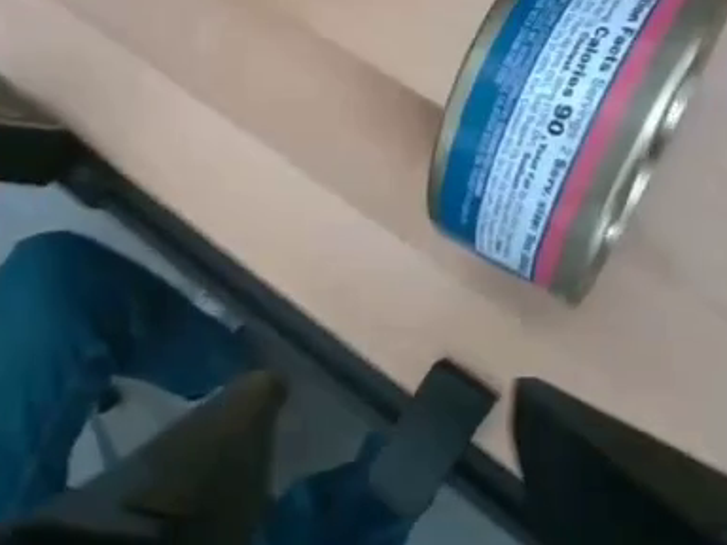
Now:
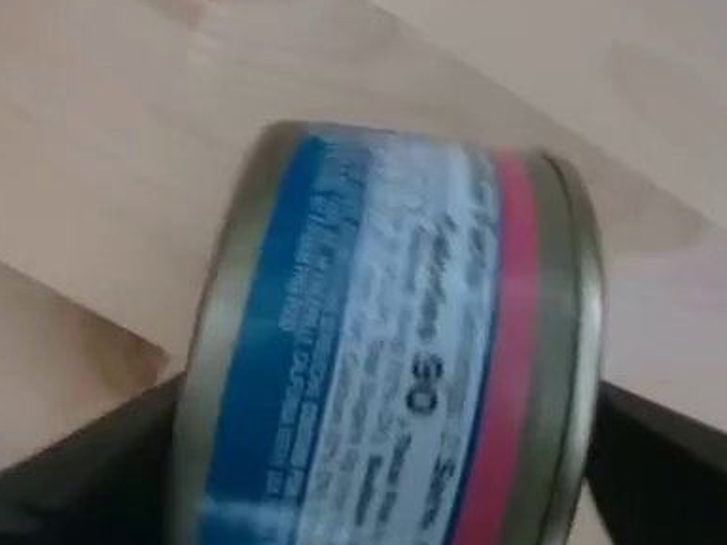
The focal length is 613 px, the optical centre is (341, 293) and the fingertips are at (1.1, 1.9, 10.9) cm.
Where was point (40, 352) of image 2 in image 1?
[390, 127]
